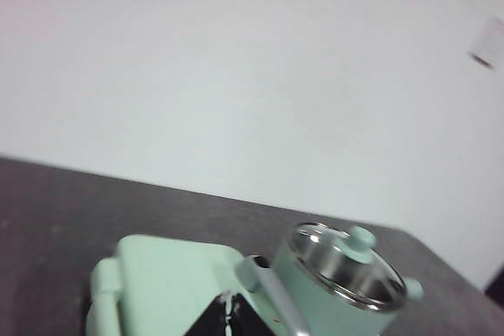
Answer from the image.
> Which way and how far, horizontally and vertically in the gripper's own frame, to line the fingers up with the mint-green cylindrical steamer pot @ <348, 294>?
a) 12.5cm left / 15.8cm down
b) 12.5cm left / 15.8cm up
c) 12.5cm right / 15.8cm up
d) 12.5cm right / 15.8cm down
d
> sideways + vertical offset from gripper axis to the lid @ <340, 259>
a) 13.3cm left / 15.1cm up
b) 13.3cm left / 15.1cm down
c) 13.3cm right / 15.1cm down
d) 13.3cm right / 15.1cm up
c
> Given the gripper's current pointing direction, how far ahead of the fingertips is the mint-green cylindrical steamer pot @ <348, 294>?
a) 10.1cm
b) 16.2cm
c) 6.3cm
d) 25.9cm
d
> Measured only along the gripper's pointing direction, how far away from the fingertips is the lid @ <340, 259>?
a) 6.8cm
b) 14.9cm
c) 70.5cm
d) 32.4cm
d
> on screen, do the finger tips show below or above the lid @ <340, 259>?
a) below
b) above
a
